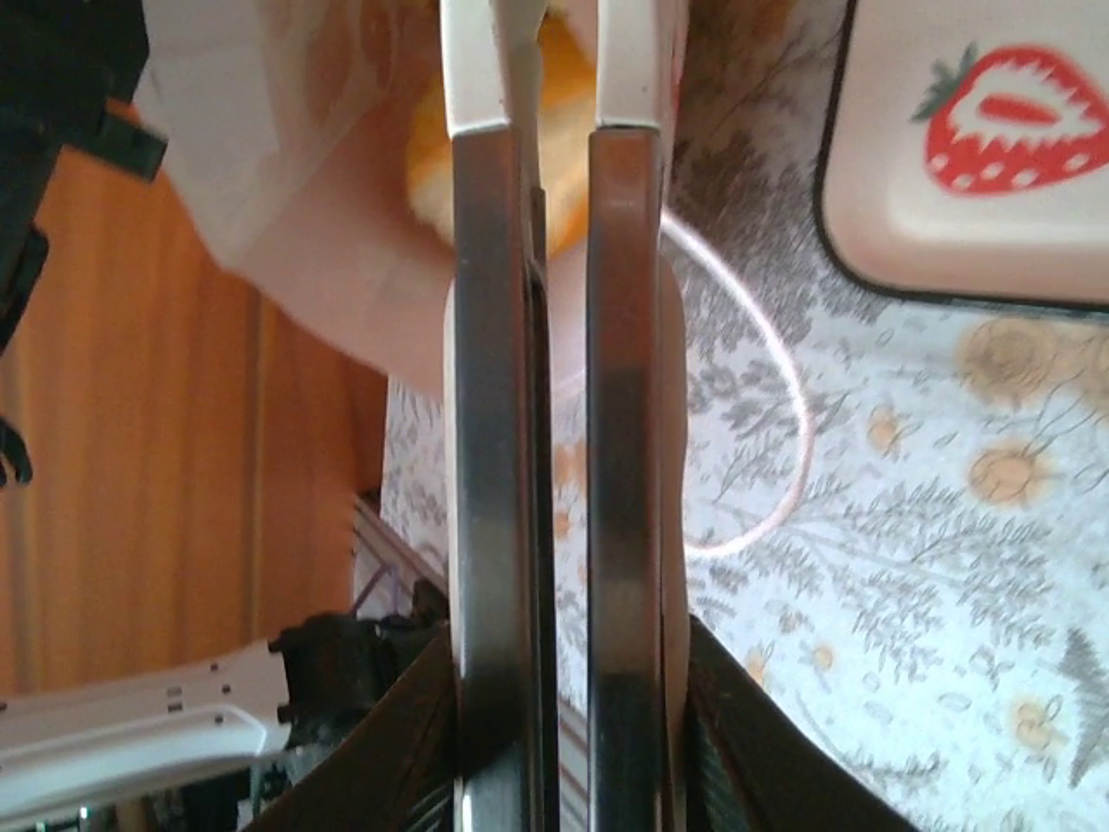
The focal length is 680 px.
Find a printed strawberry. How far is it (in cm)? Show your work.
Position in the image: (1018, 120)
Opposite edges: (1011, 45), (1011, 191)
Size in pixels = 191 − 45 = 146 px
Real size ≈ 4.6 cm
Distance = focal length × real size ÷ size in pixels = 680 × 4.6 ÷ 146 = 21.4 cm
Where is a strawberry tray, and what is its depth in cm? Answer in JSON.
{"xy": [964, 189], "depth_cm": 22.8}
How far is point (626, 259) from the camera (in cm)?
7.8
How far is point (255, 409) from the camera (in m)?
0.729
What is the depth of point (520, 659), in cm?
7.6
